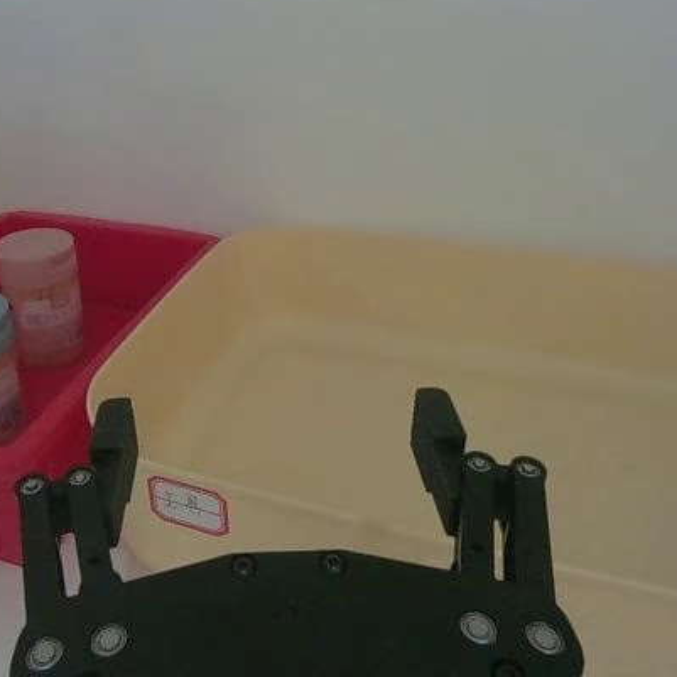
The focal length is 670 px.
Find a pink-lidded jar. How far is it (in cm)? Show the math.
Pixel: (36, 259)
Endpoints: (31, 230), (53, 364)
Size in the image = sqrt((53 - 31)^2 + (364 - 230)^2) = 136 px
True size: about 8.7 cm
Distance from the camera = focal length * true size / size in the image = 670 * 8.7 / 136 = 42.9 cm
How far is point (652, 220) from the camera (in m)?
0.398
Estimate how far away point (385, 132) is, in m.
0.419
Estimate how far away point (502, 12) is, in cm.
37.4
